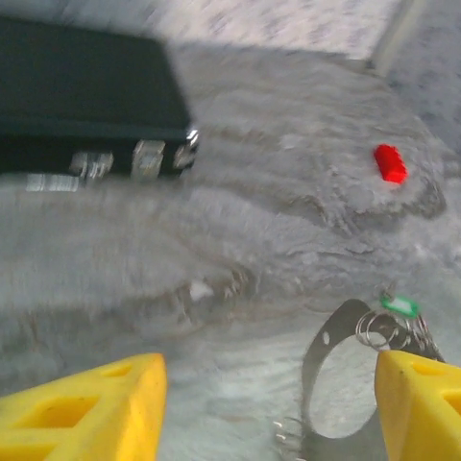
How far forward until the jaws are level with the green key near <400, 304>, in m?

0.275 m

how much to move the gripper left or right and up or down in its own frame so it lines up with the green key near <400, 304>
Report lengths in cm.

14.7 cm right, 18.3 cm down

